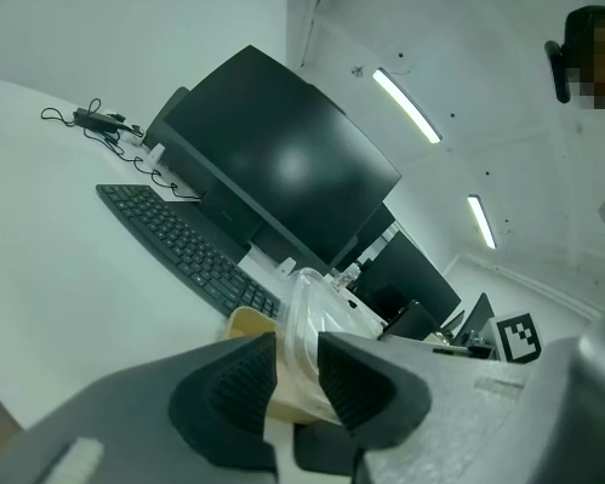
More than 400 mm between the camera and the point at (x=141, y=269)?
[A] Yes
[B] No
B

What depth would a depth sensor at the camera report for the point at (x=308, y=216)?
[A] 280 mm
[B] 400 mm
B

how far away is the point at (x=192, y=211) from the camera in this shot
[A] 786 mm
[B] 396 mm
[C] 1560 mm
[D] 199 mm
B

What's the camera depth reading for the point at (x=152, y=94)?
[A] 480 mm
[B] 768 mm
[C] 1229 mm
B

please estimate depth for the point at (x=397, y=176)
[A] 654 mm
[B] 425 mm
B

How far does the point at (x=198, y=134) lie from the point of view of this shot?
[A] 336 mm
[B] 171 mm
A

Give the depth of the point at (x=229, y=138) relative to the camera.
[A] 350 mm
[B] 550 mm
A

